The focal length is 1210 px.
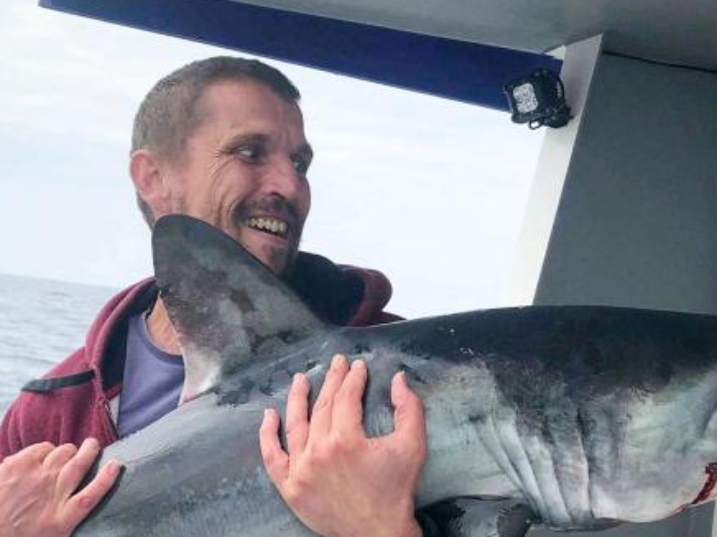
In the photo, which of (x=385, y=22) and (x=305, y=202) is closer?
(x=305, y=202)

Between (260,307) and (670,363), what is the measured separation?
473 millimetres

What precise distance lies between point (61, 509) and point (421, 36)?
6.98 ft

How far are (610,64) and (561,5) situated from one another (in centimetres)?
34

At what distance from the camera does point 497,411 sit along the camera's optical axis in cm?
135

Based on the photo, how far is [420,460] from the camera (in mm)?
1308

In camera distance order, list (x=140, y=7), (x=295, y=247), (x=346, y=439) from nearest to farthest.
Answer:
(x=346, y=439) < (x=295, y=247) < (x=140, y=7)

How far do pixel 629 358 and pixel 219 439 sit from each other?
18.9 inches

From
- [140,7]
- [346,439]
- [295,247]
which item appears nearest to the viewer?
[346,439]

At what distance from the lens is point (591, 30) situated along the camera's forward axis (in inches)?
125

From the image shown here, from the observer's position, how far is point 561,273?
3139 mm

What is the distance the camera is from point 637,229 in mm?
3271

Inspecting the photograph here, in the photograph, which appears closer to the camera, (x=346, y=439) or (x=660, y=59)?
(x=346, y=439)

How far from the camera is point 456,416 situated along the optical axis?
135 cm

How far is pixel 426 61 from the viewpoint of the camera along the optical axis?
10.9ft

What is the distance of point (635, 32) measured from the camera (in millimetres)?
3113

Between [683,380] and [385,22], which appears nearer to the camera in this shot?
[683,380]

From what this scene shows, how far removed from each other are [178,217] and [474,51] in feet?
6.63

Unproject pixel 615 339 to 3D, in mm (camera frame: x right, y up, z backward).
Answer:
(281, -79, -1357)

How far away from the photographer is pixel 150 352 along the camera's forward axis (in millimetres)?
1700

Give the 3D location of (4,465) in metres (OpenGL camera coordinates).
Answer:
(-0.43, -0.24, -1.41)

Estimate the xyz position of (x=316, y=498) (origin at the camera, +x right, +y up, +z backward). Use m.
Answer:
(-0.05, -0.25, -1.30)

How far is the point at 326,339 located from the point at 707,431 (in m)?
0.44
